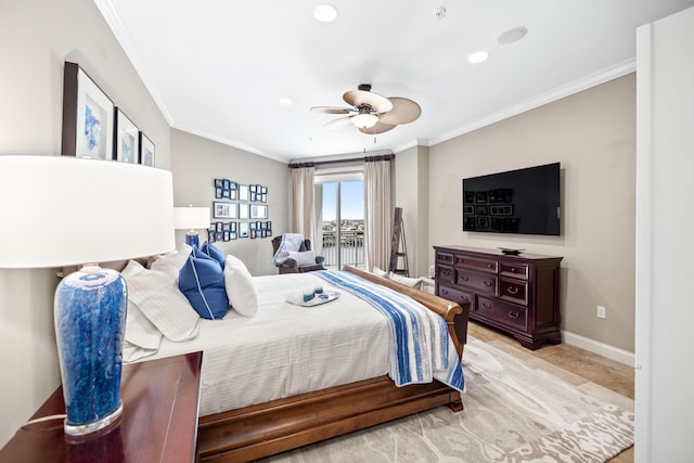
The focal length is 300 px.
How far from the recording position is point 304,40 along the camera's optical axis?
7.36 ft

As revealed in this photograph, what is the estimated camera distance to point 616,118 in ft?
8.82

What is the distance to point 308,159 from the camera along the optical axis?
20.5 feet

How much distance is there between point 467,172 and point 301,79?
2.70m

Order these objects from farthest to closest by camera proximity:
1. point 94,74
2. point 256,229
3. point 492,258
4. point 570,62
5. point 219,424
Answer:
point 256,229 > point 492,258 > point 570,62 > point 94,74 > point 219,424

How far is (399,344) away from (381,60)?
228 cm

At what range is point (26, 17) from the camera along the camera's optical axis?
111 cm

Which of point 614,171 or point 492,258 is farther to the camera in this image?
point 492,258

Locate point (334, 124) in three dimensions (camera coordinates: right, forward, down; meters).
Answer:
(-0.13, 3.09, -1.13)

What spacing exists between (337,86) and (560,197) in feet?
8.44

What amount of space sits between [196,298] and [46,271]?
2.47ft

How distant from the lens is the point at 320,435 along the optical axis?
1637 mm

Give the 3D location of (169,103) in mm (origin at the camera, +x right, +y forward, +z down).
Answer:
(-2096, 3488, -1513)

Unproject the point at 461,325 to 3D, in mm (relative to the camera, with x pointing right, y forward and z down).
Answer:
(795, 2049, 655)

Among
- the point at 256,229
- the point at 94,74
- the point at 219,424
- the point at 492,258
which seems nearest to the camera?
the point at 219,424

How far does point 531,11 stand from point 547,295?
98.8 inches

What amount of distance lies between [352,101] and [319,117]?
1408 millimetres

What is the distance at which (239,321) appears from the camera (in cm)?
178

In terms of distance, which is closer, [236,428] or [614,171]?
[236,428]

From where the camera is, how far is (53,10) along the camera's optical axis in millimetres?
1294

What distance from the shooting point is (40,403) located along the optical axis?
1.07 m

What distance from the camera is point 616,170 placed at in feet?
8.84

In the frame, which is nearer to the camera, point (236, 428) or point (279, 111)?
point (236, 428)
